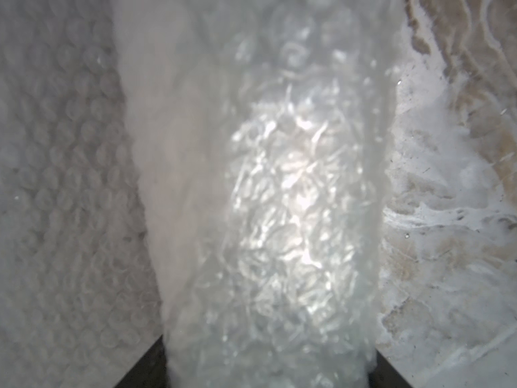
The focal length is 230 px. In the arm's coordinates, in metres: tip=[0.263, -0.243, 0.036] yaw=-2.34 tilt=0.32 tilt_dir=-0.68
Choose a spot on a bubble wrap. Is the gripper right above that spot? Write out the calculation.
Bubble wrap: at (50, 299)
Spot straight below the gripper: (260, 302)
Gap right in the picture ≈ -0.113 m
Gap up in the picture ≈ 0.002 m
Picture right, in the arm's axes = (cos(yaw), sin(yaw)) = (cos(-2.34), sin(-2.34)) = (-0.696, -0.718)
Picture up, in the arm's axes = (-sin(yaw), cos(yaw)) = (0.718, -0.696)
Move = gap right × picture right + gap up × picture up = -0.113 × (-0.696, -0.718) + 0.002 × (0.718, -0.696) = (0.080, 0.080) m
New position = tip + move = (0.263, -0.243) + (0.080, 0.080) = (0.343, -0.163) m
Length of the move = √(0.080² + 0.080²) = 0.113 m
Lined up (within 0.02 m)? 0.113 ≥ 0.02, so no
